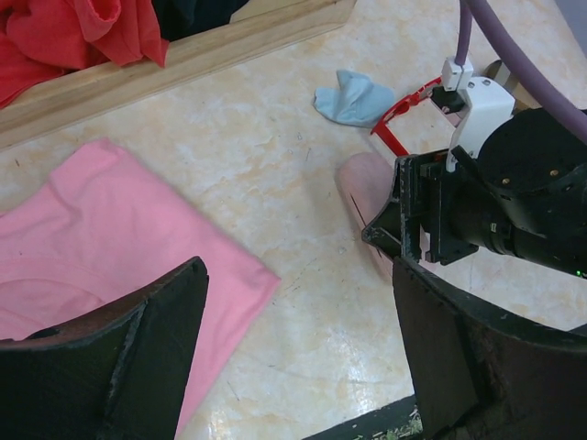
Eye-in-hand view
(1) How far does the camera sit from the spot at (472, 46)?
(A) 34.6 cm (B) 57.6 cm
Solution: B
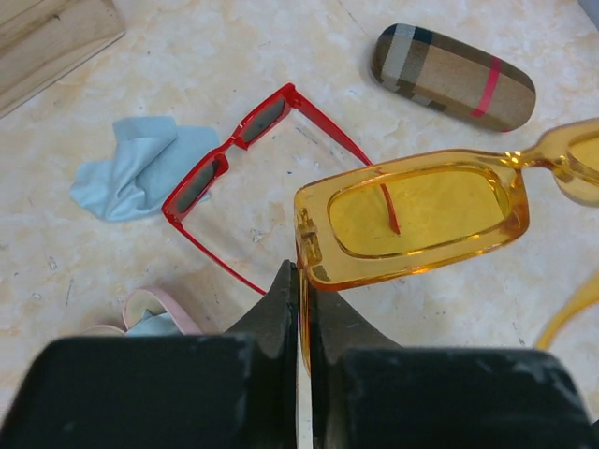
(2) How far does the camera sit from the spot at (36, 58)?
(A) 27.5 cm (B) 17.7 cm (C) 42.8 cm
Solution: A
